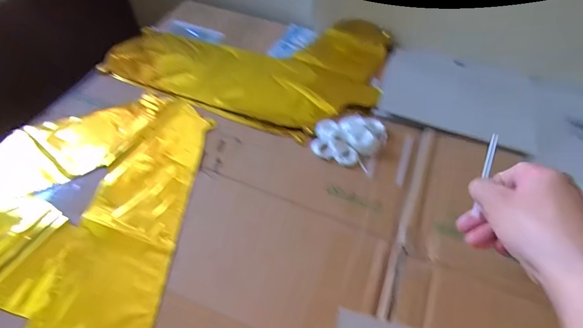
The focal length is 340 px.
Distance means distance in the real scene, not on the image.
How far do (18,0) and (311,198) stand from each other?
660 millimetres

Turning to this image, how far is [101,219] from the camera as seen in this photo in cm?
35.4

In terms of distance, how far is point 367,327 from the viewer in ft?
0.988

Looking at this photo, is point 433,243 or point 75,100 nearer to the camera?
point 433,243

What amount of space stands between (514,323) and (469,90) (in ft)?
1.216

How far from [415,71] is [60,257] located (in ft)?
1.774

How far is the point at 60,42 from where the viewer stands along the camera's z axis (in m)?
0.747

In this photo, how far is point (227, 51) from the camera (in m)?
0.545

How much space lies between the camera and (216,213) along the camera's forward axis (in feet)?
1.164

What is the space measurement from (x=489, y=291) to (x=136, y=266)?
13.60 inches

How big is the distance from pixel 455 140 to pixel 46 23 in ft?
2.609

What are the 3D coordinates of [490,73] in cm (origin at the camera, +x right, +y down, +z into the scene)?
(31.0, -14.1, 53.0)

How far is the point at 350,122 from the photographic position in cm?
43.8

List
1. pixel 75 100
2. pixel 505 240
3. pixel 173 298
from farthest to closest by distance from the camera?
1. pixel 75 100
2. pixel 173 298
3. pixel 505 240

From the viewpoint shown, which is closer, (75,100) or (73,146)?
(73,146)

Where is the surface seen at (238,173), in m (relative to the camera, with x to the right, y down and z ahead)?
(-0.062, 0.011, 0.398)

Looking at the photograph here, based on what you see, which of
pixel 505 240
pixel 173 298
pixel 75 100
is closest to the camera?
pixel 505 240

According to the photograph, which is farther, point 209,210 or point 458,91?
point 458,91

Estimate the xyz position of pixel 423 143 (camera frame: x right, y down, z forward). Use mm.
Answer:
(167, -26, 430)

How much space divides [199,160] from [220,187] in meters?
0.052

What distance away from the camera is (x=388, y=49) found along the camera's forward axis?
539mm

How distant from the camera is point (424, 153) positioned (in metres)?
0.422

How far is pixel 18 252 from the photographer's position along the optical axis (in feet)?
1.134
